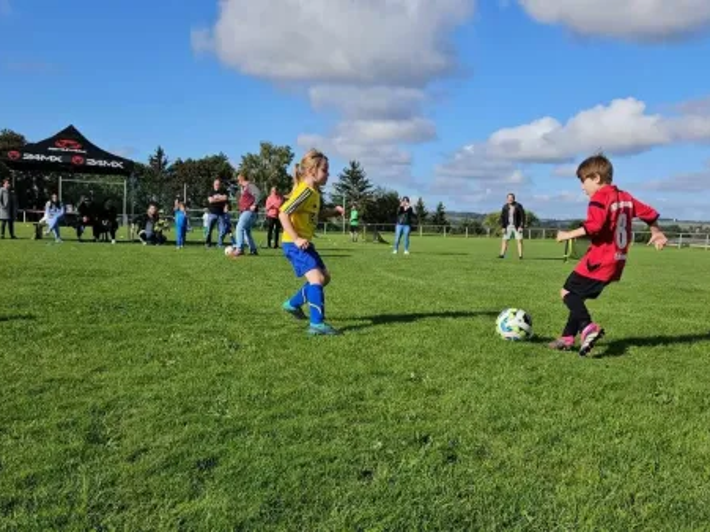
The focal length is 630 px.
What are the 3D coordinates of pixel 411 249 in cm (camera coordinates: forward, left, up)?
(2750, -246, 72)

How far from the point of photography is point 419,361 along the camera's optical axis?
5.42 metres

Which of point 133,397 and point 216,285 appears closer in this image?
point 133,397

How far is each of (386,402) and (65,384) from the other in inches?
88.4

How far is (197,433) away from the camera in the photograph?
3569 millimetres

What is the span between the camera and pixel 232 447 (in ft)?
11.1

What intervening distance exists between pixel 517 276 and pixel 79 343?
409 inches

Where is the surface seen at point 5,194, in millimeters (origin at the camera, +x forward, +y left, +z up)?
(20486, 11328, 2321)

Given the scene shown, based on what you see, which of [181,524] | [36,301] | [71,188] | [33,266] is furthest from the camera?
[71,188]

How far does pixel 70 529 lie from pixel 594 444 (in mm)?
2736

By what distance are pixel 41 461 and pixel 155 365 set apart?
1.86m

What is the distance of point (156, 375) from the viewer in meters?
4.72

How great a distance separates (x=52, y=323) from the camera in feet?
21.4

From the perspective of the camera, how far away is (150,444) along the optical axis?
340 centimetres

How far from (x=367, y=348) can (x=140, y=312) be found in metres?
3.01

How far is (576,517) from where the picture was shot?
110 inches

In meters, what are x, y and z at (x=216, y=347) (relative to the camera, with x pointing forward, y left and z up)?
(5.72, 1.25, -0.73)

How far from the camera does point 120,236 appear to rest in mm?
27144

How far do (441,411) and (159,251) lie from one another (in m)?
15.3

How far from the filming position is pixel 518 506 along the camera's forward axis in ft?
9.44

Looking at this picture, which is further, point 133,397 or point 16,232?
point 16,232

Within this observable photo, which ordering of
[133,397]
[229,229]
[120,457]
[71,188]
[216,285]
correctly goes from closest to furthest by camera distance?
[120,457], [133,397], [216,285], [229,229], [71,188]

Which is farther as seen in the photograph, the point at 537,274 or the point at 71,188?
the point at 71,188
